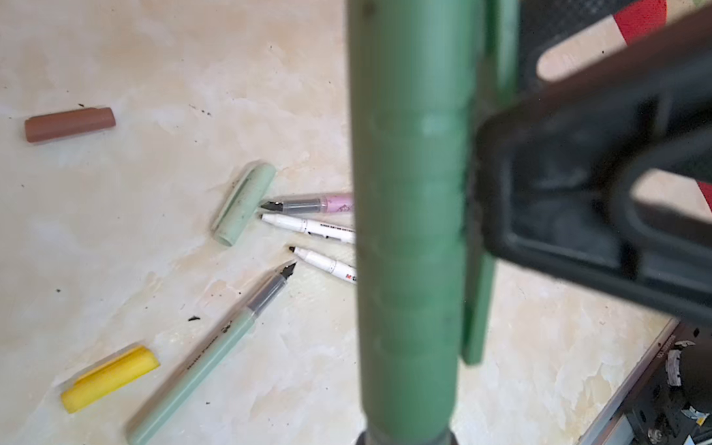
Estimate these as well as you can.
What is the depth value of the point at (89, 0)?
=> 29.4 centimetres or so.
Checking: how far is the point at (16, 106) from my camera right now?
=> That's 26.4 centimetres.
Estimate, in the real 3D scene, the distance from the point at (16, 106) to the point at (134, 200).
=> ~7.6 centimetres
